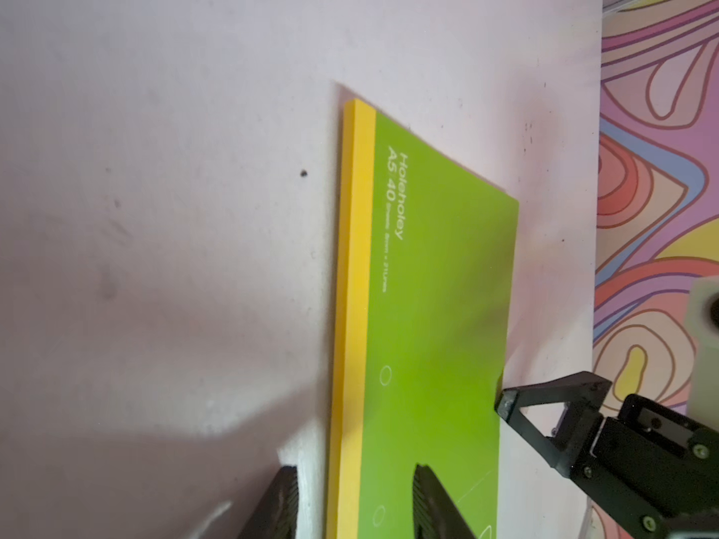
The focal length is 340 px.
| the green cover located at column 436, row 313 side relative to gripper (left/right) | Right |
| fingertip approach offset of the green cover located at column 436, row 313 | 6.5 cm |
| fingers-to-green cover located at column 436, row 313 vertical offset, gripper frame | 1.6 cm up |
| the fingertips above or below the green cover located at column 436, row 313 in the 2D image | Below |
